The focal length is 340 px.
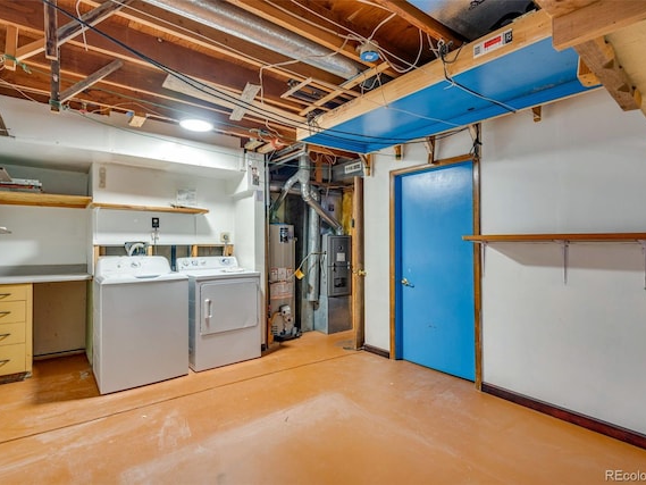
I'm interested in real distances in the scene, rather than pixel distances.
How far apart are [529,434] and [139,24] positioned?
363 centimetres

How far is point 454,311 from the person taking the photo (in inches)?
125

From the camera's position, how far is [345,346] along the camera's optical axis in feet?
13.5

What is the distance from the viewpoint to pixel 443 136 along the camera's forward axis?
3.23 metres

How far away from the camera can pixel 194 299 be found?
3.37 meters

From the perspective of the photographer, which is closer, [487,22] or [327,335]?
[487,22]

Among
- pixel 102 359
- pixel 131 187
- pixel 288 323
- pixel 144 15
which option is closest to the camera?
pixel 144 15

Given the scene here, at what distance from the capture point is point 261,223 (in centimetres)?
408

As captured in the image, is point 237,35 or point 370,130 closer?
point 237,35

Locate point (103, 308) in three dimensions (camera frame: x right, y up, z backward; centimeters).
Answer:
(-186, -56, -280)

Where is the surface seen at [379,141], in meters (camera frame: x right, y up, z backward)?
(0.57, 1.02, -3.41)

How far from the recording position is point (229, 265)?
4.13 m

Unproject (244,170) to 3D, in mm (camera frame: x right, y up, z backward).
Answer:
(-927, 844, -3947)

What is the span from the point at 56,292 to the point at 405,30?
430 cm

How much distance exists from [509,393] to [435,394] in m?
0.56

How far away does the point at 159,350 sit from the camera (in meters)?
3.08

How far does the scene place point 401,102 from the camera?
2416 mm

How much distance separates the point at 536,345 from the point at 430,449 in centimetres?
119

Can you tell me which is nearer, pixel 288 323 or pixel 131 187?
pixel 131 187

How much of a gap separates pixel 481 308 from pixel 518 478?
4.38ft

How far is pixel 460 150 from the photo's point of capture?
310cm

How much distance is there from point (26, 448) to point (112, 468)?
0.67 m

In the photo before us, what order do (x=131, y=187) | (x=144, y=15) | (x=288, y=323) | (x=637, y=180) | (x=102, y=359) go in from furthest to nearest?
(x=288, y=323) > (x=131, y=187) > (x=102, y=359) > (x=637, y=180) > (x=144, y=15)
